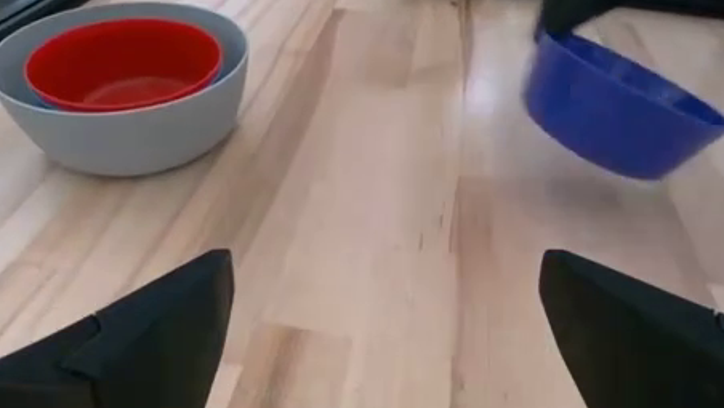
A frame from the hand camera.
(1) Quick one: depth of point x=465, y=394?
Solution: 24.5 centimetres.
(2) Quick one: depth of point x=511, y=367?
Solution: 25.8 centimetres.
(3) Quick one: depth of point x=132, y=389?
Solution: 6.6 centimetres.
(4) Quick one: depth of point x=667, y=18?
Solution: 64.7 centimetres.
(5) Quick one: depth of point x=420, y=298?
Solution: 28.4 centimetres.
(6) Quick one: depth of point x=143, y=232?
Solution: 30.2 centimetres.
